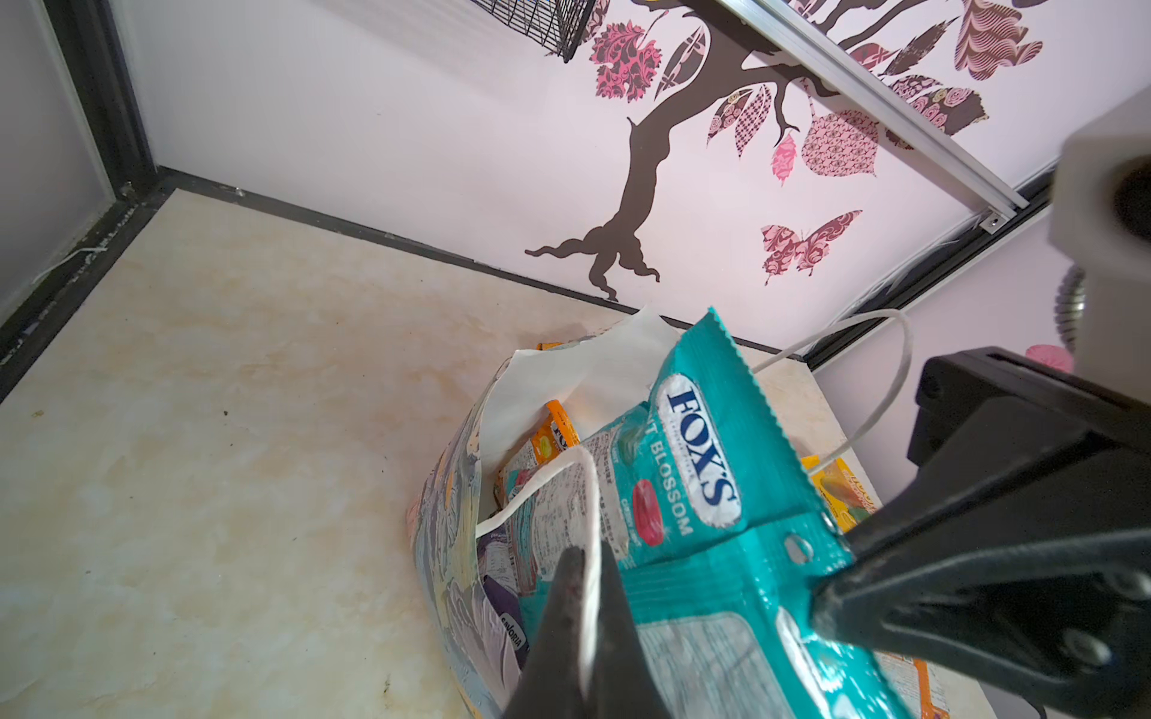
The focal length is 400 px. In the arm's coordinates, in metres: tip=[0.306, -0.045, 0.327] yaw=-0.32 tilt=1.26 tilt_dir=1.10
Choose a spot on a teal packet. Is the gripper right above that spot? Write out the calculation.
Teal packet: pixel (737, 655)
Where the gripper would land: (399, 700)
Gap right in the picture ≈ 0.052 m
Gap up in the picture ≈ -0.011 m (measured in the arm's xy plane; from this camera angle, the point appears above the landing spot)
Picture right, in the arm's axes = (cos(yaw), sin(yaw)) = (cos(-0.32), sin(-0.32)) = (0.949, -0.315)
Picture up, in the arm's axes = (-sin(yaw), cos(yaw)) = (0.315, 0.949)
Move = gap right * picture right + gap up * picture up = 0.052 * (0.949, -0.315) + (-0.011) * (0.315, 0.949) = (0.046, -0.027) m
New position = tip + move = (0.306, -0.045) + (0.046, -0.027) = (0.352, -0.072) m
Length of the move = sqrt(0.046^2 + (-0.027)^2) = 0.053 m
Lined up (within 0.02 m)? 0.053 >= 0.02, so no
